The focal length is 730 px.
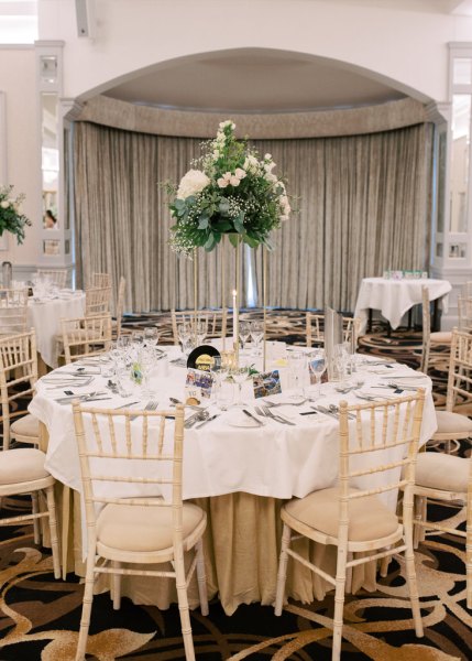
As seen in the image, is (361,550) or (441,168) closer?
(361,550)

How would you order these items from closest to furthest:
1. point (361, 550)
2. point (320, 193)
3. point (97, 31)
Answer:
point (361, 550) → point (97, 31) → point (320, 193)

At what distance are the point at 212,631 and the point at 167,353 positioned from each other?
1.81 m

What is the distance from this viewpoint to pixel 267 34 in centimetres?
936

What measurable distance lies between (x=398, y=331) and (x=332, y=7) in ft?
14.9

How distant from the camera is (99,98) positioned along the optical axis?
11234 mm

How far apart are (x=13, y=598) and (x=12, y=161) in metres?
8.26

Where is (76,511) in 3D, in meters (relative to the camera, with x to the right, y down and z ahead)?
(-0.72, 0.81, 3.28)

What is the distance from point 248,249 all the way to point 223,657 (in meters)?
11.1

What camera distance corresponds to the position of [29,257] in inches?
411

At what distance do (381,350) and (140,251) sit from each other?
17.4 ft

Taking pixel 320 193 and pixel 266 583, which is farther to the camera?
pixel 320 193

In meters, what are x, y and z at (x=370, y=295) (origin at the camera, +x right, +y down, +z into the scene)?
(1.83, -0.47, 9.93)

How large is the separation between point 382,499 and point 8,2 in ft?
30.6

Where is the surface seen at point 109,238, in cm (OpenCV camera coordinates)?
(-210, -153, 1214)

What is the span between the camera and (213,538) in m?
3.07

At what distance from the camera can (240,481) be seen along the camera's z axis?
9.59 ft

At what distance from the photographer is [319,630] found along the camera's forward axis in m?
2.93

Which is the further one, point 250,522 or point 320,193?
point 320,193

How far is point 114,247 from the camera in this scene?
1234cm

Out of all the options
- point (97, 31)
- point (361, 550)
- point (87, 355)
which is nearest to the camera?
point (361, 550)

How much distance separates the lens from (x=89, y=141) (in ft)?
37.8

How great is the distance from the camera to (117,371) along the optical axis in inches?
142
